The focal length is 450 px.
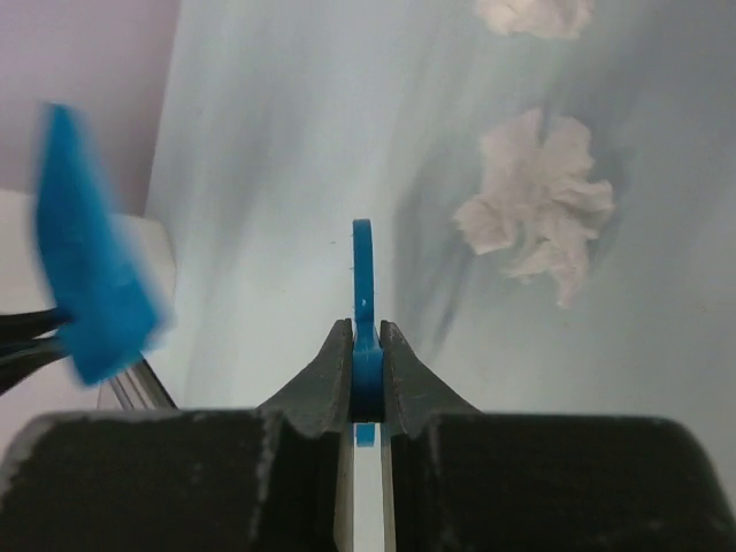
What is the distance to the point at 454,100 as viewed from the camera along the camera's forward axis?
261mm

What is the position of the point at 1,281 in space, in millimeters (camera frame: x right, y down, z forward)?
(-339, 2, 406)

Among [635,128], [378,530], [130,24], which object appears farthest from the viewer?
[130,24]

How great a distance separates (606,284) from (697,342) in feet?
0.137

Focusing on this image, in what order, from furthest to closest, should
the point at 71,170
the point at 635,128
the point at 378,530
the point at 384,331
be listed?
the point at 378,530
the point at 71,170
the point at 635,128
the point at 384,331

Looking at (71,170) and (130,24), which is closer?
(71,170)

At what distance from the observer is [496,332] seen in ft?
0.798

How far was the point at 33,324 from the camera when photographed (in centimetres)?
27.2

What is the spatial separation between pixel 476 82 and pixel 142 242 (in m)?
0.418

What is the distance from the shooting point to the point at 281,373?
1.247 ft

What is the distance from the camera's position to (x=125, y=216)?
515 mm

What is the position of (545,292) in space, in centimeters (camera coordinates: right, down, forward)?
(8.6, 0.7, 22.5)

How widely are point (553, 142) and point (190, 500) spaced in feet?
0.760

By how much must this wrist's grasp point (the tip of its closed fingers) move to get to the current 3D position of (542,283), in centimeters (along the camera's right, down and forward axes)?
(8.6, -1.5, 7.6)

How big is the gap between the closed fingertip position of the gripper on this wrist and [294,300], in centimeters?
22.5

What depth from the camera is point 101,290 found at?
0.835 ft

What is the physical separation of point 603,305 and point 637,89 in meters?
0.097

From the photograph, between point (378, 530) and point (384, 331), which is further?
point (378, 530)

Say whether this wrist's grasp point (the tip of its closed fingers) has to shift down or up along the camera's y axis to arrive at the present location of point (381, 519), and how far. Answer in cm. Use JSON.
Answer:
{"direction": "down", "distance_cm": 14.6}

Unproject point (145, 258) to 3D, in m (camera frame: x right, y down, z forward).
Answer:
(-0.257, -0.023, 0.504)

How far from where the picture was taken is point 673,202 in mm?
187

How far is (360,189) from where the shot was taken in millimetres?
314

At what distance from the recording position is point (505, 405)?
240mm

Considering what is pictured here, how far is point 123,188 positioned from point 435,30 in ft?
1.634

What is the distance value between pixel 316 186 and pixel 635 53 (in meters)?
0.220

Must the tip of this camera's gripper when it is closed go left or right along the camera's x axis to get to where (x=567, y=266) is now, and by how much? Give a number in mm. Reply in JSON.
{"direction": "right", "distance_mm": 95}

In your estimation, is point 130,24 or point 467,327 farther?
point 130,24
